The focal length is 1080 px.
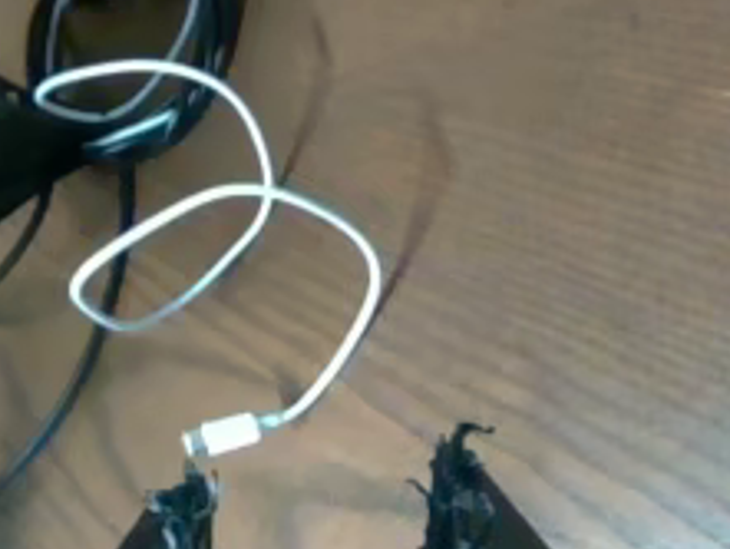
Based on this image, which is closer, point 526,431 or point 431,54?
point 526,431

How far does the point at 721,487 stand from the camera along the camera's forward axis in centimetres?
27.8

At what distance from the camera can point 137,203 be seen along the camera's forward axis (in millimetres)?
439

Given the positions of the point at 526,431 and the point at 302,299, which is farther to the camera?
the point at 302,299

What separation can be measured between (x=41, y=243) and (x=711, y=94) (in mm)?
303

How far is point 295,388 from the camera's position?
36.9cm

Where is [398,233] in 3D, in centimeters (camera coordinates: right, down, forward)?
(1.0, -1.4, 35.3)

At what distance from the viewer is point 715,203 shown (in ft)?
0.953

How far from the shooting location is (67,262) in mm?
461

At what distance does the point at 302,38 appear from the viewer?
0.396 metres

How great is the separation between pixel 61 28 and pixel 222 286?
179mm

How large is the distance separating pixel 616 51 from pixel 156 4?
0.220 meters

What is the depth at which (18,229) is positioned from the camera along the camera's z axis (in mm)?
490

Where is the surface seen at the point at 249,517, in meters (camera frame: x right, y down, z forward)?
(-0.040, 0.082, 0.372)

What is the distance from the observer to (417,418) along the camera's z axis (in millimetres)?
337

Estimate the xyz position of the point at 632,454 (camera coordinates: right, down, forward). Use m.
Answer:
(0.070, 0.047, 0.294)

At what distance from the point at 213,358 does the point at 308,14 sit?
133mm

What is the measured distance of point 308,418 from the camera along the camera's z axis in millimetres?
363

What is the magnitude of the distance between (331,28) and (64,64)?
165 mm

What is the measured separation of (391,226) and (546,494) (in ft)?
0.326
